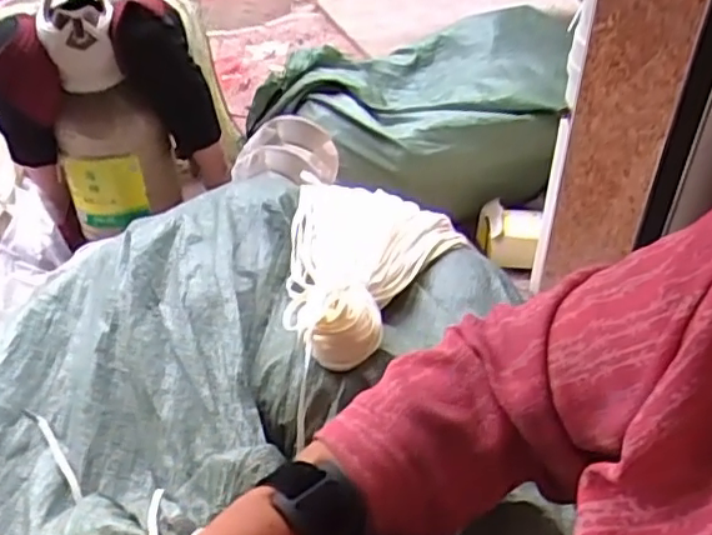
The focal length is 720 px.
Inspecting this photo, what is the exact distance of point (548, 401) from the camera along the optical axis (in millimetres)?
343

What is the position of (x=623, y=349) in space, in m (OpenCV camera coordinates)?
(0.112, 0.034, 0.300)

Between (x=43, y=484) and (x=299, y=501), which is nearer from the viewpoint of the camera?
(x=299, y=501)

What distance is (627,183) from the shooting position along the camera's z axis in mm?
810

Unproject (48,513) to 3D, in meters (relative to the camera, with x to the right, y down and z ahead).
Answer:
(-0.374, 0.298, 0.870)

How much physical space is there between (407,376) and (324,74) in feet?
3.85

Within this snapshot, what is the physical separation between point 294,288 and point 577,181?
1.268ft

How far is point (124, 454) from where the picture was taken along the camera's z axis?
906 mm

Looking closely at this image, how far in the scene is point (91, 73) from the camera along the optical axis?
123.8 centimetres

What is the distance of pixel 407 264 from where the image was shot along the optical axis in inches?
34.79

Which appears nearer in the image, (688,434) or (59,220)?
(688,434)

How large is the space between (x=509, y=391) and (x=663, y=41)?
1.617 ft

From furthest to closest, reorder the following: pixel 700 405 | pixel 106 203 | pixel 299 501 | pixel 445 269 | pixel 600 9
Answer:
pixel 106 203, pixel 445 269, pixel 600 9, pixel 299 501, pixel 700 405

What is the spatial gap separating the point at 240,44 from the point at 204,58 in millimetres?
960

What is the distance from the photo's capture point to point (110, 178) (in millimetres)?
1339

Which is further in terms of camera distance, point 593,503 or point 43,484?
point 43,484

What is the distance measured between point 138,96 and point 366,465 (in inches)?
43.55

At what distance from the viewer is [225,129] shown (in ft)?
5.24

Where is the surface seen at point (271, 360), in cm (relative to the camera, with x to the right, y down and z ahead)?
(-9.3, 10.3, 79.2)

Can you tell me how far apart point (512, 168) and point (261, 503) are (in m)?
1.14

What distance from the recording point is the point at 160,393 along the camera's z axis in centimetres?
84.4

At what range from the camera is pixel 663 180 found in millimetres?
647

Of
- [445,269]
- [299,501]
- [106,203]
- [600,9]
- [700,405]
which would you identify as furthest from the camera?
[106,203]
